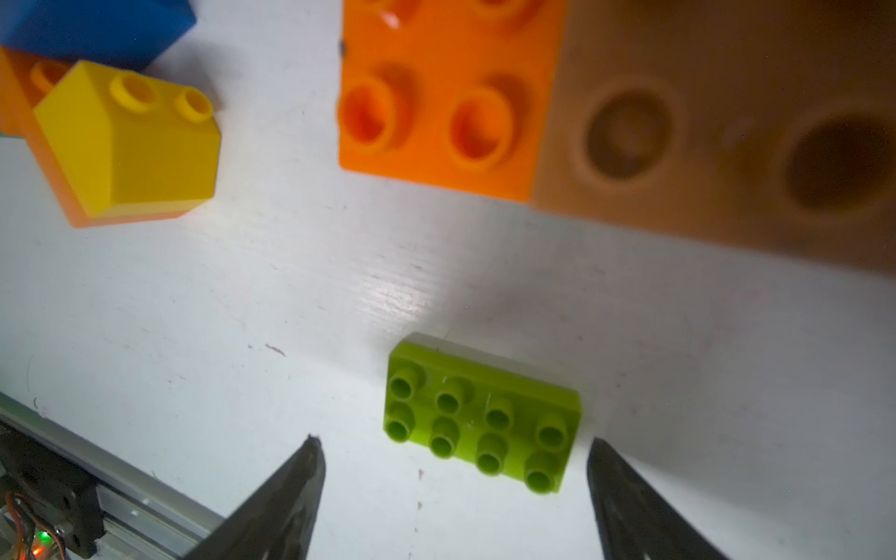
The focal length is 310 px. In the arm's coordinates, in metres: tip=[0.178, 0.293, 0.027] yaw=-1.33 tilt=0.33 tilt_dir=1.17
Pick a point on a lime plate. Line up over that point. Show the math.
Lime plate: pixel (483, 426)
Where the gripper would land: (457, 439)
Offset right in the picture ≈ 0.008 m
Offset up in the picture ≈ 0.004 m
Picture right, in the arm's axes = (cos(yaw), sin(yaw)) = (cos(-1.33), sin(-1.33)) = (0.238, -0.971)
Picture up, in the arm's axes = (-sin(yaw), cos(yaw)) = (0.971, 0.238)
Move = offset right × picture right + offset up × picture up = 0.008 × (0.238, -0.971) + 0.004 × (0.971, 0.238) = (0.006, -0.007) m
New position = tip + move = (0.178, 0.293) + (0.006, -0.007) = (0.184, 0.286) m
Length of the move = √(0.006² + (-0.007)²) = 0.009 m
Lined up before the move (within 0.02 m)? 0.009 < 0.02, so yes
